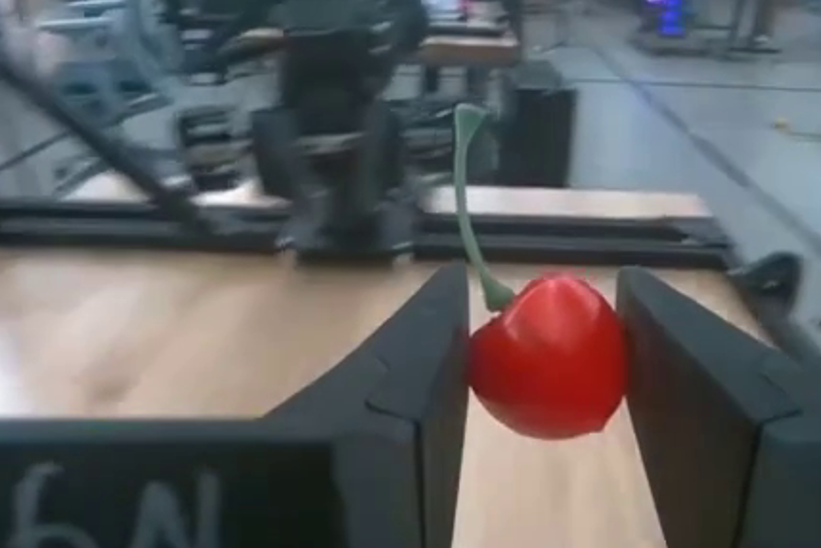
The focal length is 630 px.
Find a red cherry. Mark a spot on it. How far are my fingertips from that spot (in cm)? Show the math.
Where the fingertips would meet: pixel (542, 314), depth ≈ 10.9 cm
Red cherry: pixel (548, 357), depth ≈ 9.4 cm
Forward = object depth - fingertip depth = 9.4 - 10.9 = -1.5 cm
Right of the fingertips ≈ 0.0 cm
Down from the fingertips ≈ 0.4 cm
Total distance = √(forward² + right² + down²) = √((-1.5)² + 0.0² + 0.4²) = 1.6 cm
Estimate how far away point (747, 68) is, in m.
5.21
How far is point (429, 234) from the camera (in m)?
0.63
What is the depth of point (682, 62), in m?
5.29
